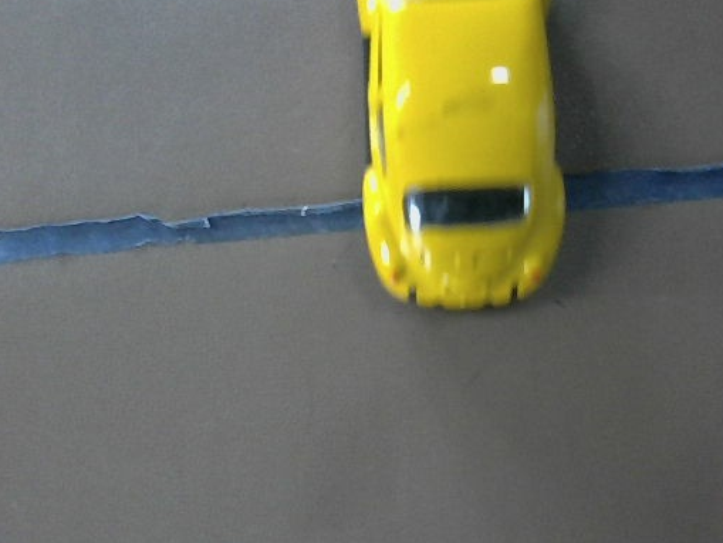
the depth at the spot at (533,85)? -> Its depth is about 14.5 centimeters.
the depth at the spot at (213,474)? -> Somewhere near 17.0 centimeters.
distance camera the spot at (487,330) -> Depth: 16.7 centimeters.
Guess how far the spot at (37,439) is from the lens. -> Estimated at 17.6 centimeters.
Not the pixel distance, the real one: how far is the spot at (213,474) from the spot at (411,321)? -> Looks like 6.5 centimeters.
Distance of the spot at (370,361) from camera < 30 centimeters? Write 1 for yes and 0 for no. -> 1
